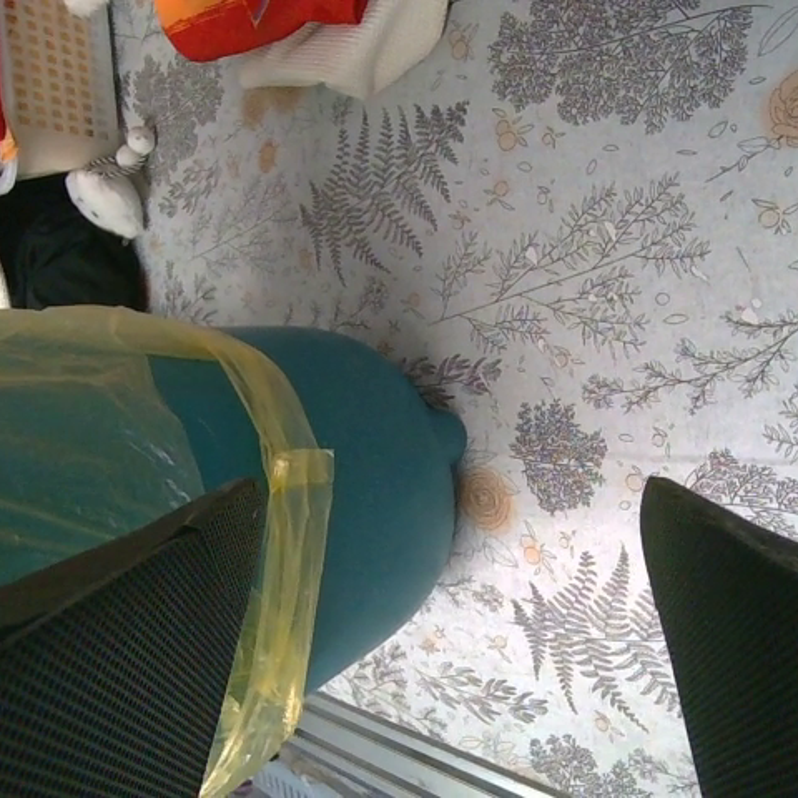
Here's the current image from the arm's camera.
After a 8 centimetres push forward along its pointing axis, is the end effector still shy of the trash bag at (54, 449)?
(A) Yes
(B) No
B

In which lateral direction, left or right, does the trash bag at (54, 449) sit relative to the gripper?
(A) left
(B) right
A

